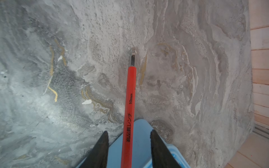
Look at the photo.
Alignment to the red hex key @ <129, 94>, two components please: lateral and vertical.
To aim the arm at the red hex key @ <129, 94>, jog it 0.4 cm to the right and 2.5 cm up.
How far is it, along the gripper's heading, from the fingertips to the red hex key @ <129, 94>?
Moving straight along its axis, the tool tip reaches the level of the red hex key @ <129, 94> after 3.3 cm.
